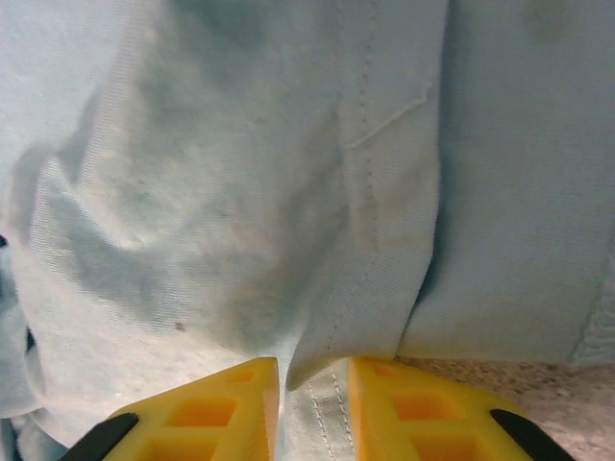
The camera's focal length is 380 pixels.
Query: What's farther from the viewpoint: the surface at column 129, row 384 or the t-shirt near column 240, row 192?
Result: the surface at column 129, row 384
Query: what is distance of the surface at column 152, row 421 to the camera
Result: 6.3cm
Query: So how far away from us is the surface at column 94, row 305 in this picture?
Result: 9.9cm
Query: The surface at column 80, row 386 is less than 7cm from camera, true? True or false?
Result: false
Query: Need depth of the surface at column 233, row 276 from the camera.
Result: 9.5cm
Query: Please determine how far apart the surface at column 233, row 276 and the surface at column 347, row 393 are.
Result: 4.0cm
